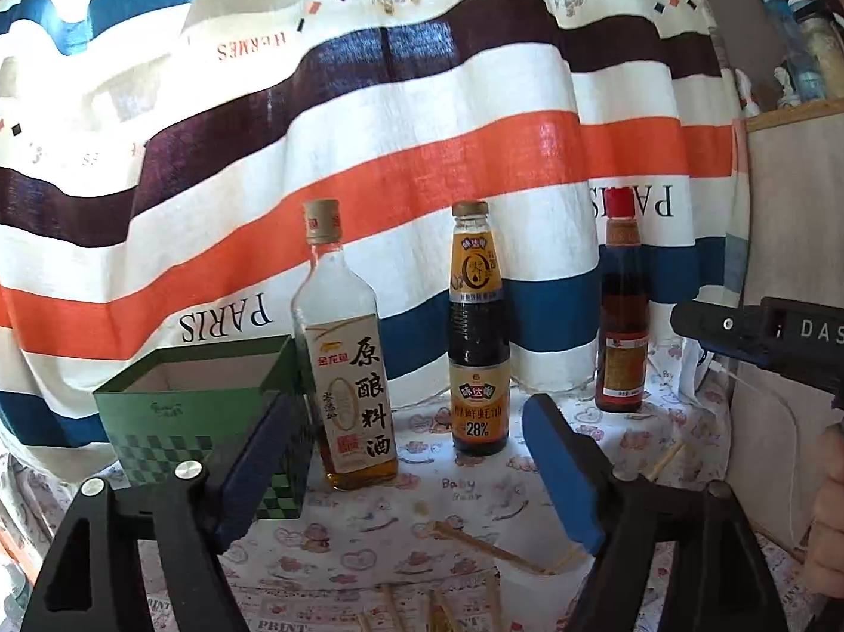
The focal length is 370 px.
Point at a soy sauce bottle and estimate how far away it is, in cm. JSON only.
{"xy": [480, 367], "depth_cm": 32.3}
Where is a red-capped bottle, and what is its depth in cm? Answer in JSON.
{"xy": [625, 310], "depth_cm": 35.0}
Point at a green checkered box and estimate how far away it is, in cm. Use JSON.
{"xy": [178, 402], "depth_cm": 23.6}
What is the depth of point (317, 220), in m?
0.277
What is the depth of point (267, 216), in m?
0.338
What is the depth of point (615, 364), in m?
0.358
